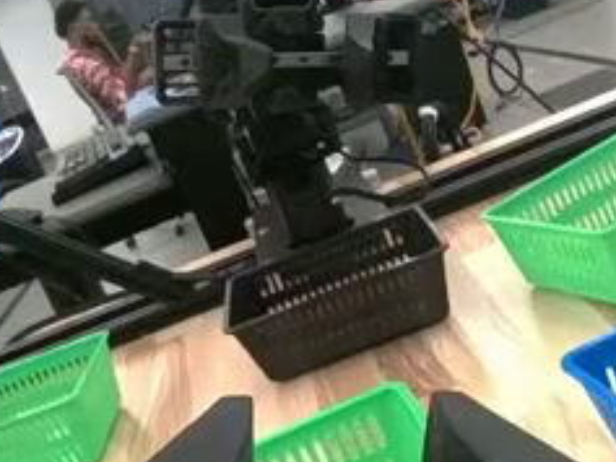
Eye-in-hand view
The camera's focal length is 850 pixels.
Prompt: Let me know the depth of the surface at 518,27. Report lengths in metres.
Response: approx. 3.718 m

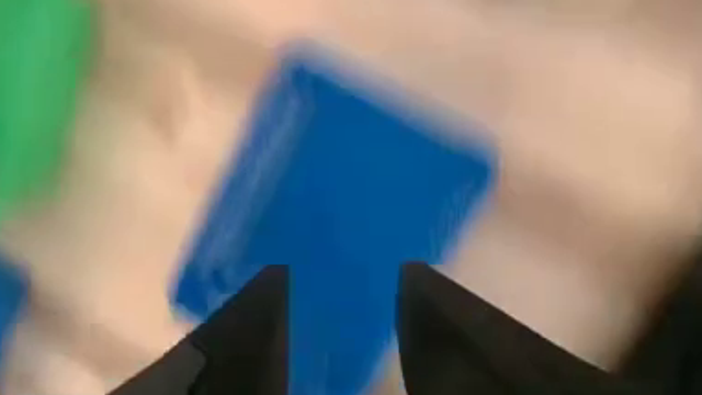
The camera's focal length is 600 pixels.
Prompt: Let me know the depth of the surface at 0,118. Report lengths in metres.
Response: approx. 0.367 m

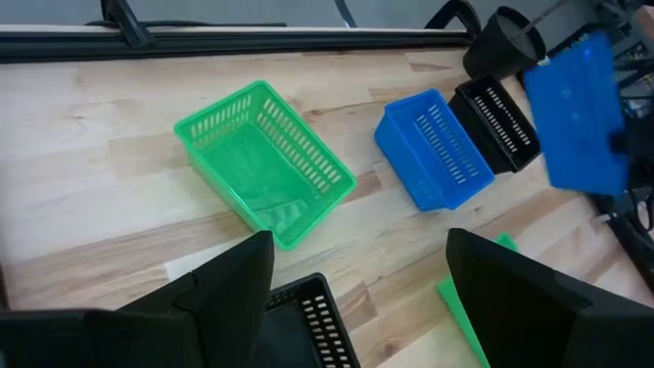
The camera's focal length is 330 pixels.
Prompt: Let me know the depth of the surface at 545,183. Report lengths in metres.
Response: approx. 0.607 m

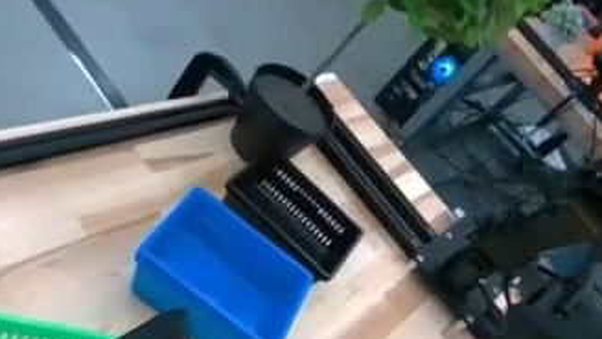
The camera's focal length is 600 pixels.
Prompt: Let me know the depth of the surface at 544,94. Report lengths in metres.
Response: approx. 2.002 m

